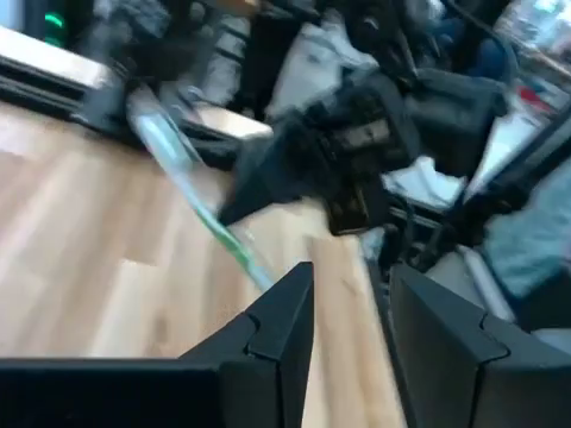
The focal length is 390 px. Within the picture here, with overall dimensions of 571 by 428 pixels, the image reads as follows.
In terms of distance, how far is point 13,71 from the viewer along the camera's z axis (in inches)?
20.92

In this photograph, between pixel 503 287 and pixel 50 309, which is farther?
pixel 503 287

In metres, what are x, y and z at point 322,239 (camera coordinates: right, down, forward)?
(0.057, 0.038, 0.572)

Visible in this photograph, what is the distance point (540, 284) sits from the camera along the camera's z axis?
215.2 cm

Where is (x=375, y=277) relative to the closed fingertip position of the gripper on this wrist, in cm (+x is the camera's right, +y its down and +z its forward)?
(11.5, 7.3, 45.0)

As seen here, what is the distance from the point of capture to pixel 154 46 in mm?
452

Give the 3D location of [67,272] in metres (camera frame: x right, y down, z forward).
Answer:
(-0.204, 0.056, 0.376)

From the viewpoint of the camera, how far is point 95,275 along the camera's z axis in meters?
0.39

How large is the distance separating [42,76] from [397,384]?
23.88 inches

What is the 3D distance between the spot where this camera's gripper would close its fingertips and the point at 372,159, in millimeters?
157

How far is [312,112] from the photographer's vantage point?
26.2 cm

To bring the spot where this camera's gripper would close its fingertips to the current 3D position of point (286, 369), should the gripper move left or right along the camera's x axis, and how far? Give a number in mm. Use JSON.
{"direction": "left", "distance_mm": 18}

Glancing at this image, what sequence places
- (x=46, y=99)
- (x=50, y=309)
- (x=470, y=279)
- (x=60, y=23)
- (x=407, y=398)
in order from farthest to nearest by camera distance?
1. (x=470, y=279)
2. (x=60, y=23)
3. (x=46, y=99)
4. (x=407, y=398)
5. (x=50, y=309)

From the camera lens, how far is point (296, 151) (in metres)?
0.26

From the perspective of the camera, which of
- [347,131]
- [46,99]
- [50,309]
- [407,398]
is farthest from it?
[46,99]

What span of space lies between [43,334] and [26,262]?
0.08m

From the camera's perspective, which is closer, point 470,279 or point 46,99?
point 46,99

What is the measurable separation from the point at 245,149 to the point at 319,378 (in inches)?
10.07

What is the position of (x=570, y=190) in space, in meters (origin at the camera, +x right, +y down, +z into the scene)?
(1.591, -0.130, 2.020)

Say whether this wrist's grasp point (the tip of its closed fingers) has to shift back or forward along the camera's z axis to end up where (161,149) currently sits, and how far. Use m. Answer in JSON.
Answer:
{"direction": "forward", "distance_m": 0.141}

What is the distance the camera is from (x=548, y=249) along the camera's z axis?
2.16m

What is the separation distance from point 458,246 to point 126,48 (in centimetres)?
65.0

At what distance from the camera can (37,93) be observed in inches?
20.42

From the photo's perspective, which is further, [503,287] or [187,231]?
[503,287]

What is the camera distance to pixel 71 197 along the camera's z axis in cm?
44.1

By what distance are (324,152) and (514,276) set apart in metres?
2.51

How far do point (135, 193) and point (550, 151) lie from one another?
2.343ft
